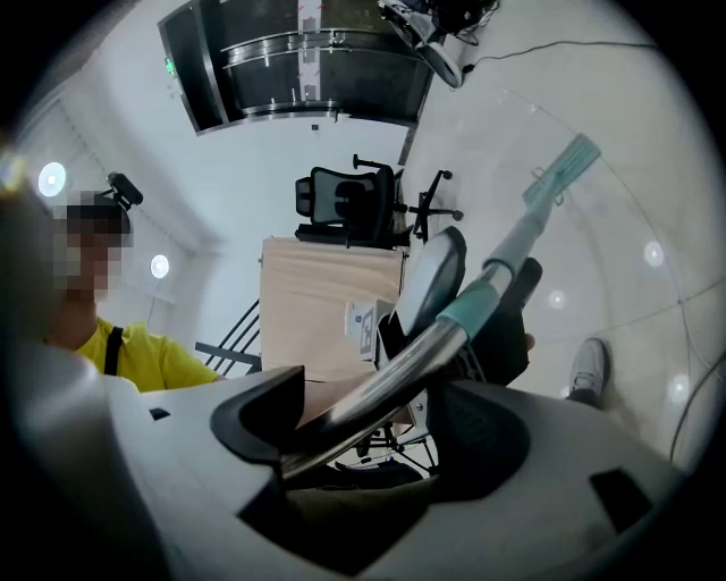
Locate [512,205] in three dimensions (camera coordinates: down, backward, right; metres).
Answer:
(-0.366, -0.569, 0.651)

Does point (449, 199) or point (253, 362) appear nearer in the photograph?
point (449, 199)

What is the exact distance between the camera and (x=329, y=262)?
1988 millimetres

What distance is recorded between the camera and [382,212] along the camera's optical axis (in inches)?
39.07

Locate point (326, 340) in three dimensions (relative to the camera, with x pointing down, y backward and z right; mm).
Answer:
(648, -2051, -476)

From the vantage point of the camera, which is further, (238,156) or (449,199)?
(238,156)

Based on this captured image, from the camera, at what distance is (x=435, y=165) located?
1.296m

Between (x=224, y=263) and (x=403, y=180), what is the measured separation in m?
4.697

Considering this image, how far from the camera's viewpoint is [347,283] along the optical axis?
2024 mm

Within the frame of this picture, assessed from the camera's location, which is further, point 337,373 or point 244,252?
point 244,252

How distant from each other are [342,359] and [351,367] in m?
0.164

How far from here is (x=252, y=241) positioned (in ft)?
12.698

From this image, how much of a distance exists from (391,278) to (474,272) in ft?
4.072

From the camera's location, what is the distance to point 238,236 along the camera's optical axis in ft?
12.686

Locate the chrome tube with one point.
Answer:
[373, 392]

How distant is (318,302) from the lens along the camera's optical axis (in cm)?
201.6

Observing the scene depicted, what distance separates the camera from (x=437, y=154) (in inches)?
48.66

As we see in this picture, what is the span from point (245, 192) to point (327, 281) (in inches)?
103.81
